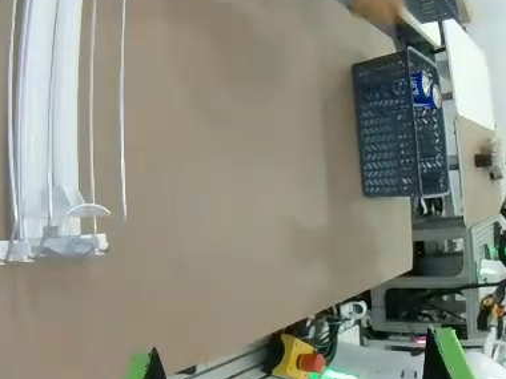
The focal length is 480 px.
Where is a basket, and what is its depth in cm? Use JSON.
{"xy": [400, 134], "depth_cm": 91.0}
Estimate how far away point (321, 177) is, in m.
0.829
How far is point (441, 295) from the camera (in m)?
2.895
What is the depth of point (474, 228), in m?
2.630
